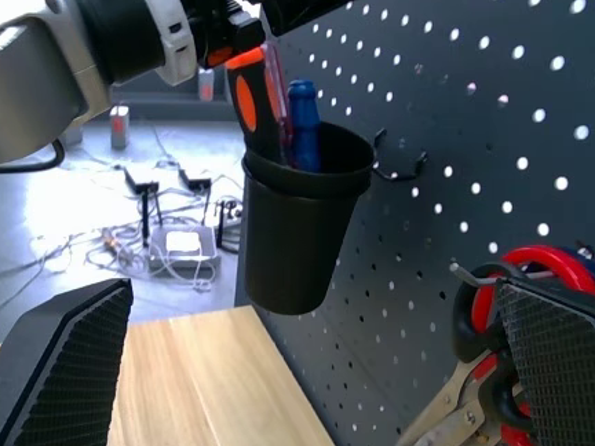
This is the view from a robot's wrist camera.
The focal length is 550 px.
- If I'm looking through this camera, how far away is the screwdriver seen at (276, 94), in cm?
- 29.1 centimeters.
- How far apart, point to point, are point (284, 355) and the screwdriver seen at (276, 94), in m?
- 0.349 meters.
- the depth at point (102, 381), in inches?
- 3.3 inches.
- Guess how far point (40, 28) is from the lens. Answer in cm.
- 18.2 centimeters.
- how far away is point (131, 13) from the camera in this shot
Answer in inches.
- 7.6 inches.
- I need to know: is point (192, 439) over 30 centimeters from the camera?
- Yes.
